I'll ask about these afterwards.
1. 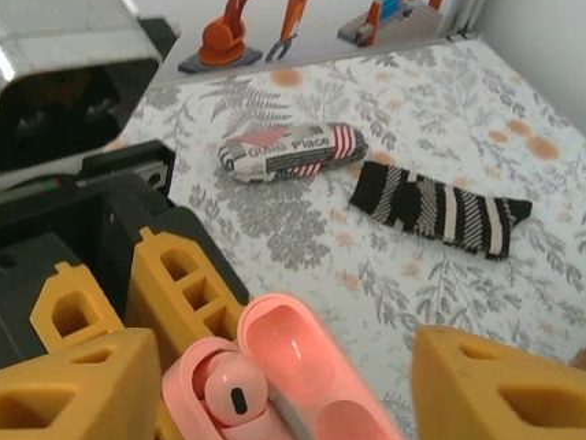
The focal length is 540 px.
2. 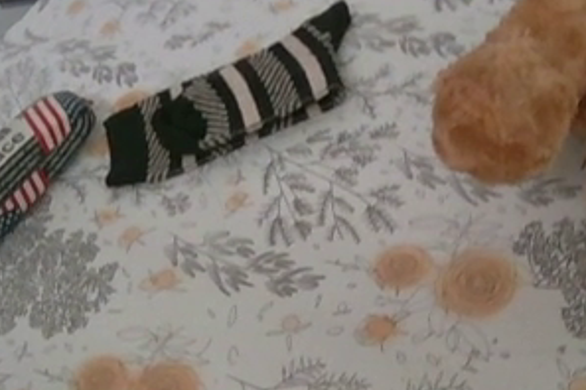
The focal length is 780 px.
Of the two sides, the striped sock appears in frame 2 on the left.
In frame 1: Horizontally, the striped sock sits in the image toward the right.
